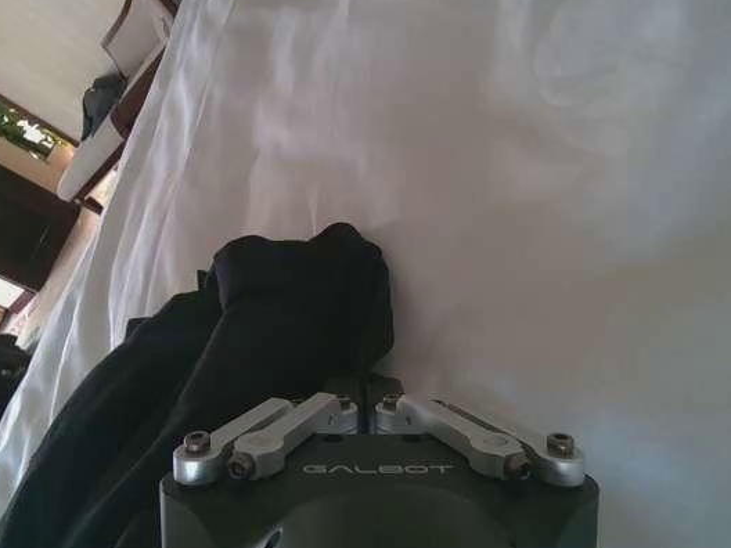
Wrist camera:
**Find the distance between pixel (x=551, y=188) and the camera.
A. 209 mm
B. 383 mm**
A

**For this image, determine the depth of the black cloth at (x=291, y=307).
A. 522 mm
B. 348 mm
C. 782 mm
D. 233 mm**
D

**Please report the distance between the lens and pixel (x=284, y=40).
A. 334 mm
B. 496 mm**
B

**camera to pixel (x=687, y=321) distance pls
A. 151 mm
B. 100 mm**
A

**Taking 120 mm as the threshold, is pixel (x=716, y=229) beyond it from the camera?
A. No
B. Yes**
B

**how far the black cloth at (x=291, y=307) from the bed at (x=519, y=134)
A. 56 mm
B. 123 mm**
B

